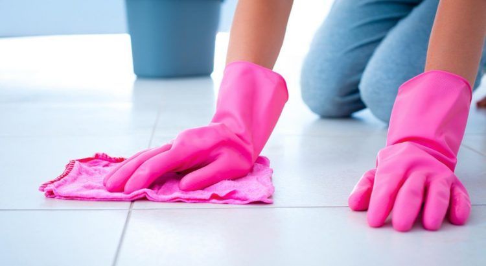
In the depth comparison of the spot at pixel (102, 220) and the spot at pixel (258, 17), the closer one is the spot at pixel (102, 220).
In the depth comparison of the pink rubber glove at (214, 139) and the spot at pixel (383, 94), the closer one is the pink rubber glove at (214, 139).
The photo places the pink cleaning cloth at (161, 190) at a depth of 1.079 m.
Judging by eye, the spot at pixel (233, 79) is 1.168 m from the camera.
